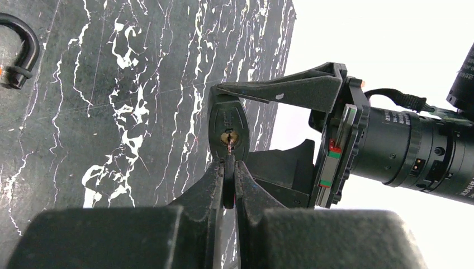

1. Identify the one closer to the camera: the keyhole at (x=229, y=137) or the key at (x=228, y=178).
the key
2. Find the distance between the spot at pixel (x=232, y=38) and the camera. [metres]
~0.403 m
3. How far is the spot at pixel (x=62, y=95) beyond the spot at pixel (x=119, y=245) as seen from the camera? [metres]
~0.152 m
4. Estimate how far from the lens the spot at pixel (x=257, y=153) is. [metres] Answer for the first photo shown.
~0.214 m
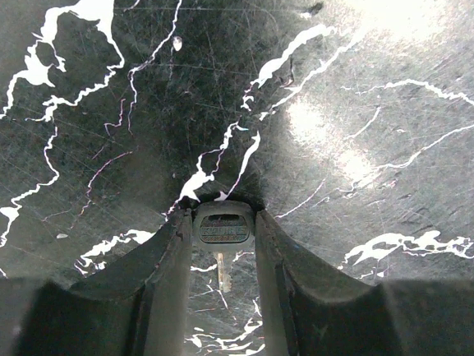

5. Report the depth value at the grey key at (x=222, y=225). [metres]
~0.148 m
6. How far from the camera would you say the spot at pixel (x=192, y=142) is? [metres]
~0.125 m
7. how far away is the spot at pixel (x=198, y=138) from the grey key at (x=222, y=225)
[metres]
~0.042 m
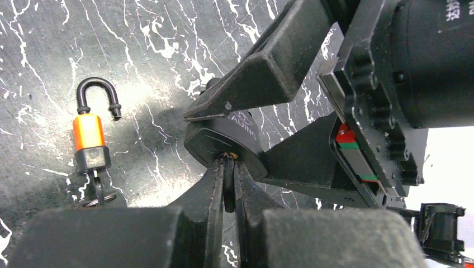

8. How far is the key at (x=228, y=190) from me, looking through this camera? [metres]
~0.114 m
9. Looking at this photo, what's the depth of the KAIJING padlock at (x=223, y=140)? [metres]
~0.136 m
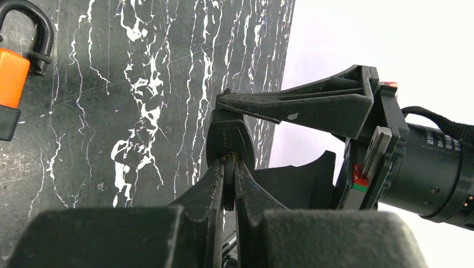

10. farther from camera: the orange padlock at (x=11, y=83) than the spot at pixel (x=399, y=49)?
no
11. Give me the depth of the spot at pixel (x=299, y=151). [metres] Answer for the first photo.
~0.227 m
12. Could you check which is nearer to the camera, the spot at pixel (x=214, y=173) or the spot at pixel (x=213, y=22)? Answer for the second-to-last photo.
the spot at pixel (x=214, y=173)
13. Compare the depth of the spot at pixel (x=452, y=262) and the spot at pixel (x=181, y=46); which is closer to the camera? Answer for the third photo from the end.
the spot at pixel (x=181, y=46)
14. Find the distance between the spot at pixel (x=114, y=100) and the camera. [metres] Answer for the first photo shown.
~0.223 m
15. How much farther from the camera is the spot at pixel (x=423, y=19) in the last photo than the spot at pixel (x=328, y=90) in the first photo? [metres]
0.432 m
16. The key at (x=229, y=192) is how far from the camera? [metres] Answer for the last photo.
~0.120 m
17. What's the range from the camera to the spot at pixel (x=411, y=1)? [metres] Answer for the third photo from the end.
~0.097 m
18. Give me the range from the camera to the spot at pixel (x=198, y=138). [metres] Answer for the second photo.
~0.124 m
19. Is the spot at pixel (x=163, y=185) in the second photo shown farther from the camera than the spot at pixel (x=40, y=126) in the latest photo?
no
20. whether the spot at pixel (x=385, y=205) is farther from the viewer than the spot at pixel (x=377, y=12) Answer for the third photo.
yes
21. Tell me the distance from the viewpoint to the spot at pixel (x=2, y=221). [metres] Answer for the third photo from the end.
~0.148 m
